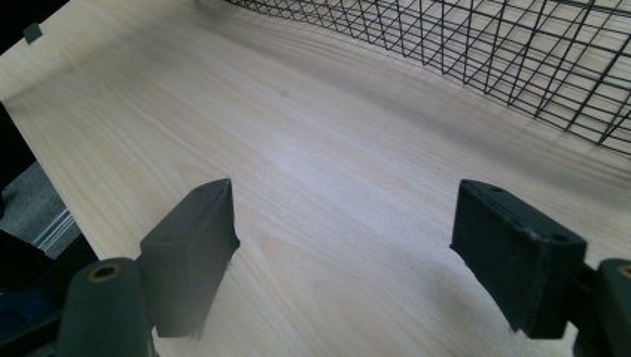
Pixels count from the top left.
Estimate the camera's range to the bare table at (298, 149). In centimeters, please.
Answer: about 18.5cm
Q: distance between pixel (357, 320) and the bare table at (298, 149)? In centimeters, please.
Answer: about 9.5cm
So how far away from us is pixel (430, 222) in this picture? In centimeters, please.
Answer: about 14.4cm
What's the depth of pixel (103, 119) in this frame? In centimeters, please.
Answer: about 25.7cm
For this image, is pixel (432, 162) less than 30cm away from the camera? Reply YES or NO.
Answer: YES
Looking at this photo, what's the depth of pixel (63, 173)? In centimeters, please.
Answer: about 24.0cm
